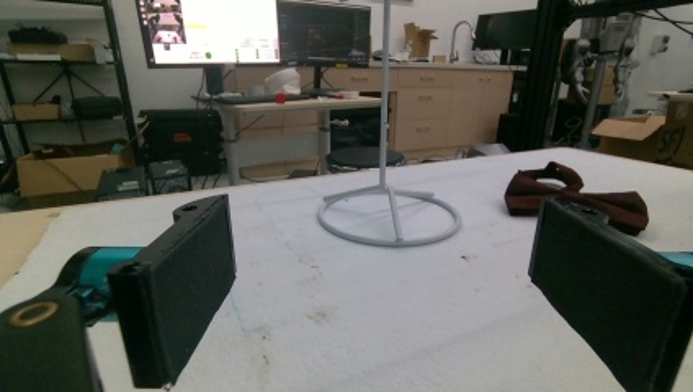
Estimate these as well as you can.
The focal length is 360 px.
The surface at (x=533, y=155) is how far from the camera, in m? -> Roughly 0.605 m.
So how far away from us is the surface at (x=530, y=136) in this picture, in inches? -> 60.0 in from the camera.
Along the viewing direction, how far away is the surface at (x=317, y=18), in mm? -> It's 1865 mm away.
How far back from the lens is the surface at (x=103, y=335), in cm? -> Maybe 19.2 cm.
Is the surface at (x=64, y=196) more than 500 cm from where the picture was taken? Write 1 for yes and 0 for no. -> 0
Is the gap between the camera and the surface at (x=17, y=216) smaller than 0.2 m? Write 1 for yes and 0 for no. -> 0
